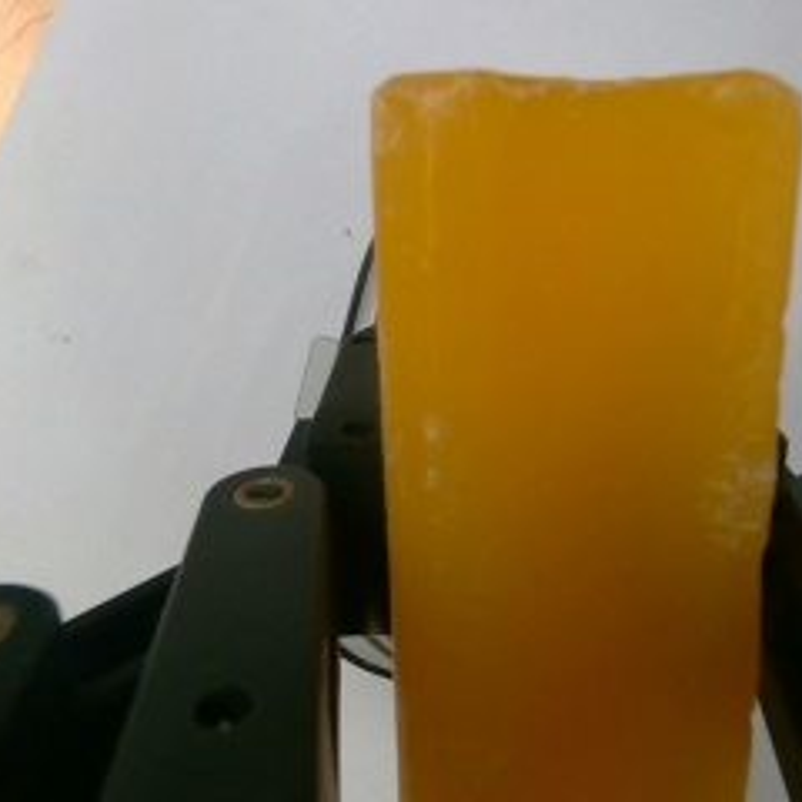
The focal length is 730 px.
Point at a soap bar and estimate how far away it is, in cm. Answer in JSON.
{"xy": [589, 198], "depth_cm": 6.6}
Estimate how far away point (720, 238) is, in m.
0.07
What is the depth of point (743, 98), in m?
0.07
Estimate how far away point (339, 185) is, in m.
0.23
